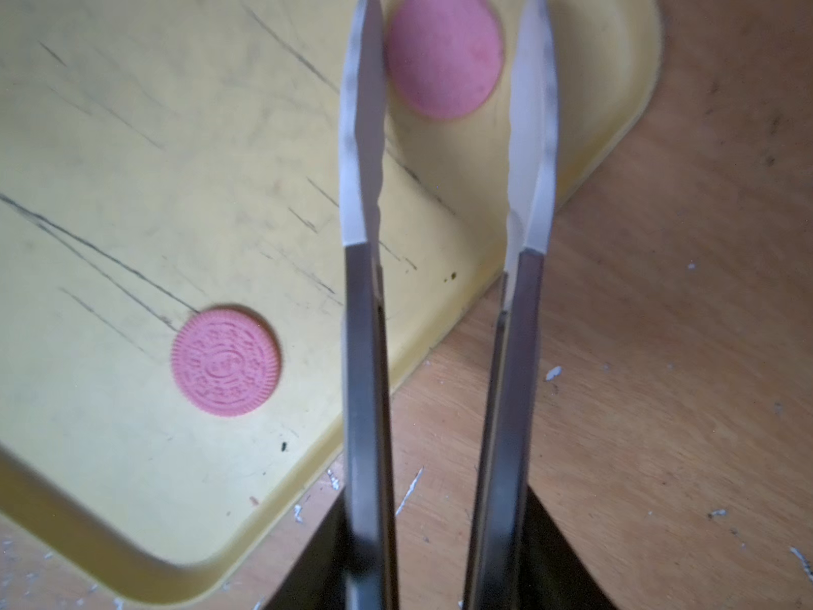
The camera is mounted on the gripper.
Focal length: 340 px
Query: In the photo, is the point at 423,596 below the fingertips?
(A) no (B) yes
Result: B
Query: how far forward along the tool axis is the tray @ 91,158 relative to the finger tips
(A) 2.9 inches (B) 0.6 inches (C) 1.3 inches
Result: A
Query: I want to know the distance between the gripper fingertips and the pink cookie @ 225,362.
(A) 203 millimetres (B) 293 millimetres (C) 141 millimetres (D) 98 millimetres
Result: D
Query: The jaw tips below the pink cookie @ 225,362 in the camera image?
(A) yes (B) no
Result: A
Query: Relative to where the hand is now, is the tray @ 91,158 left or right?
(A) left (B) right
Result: A
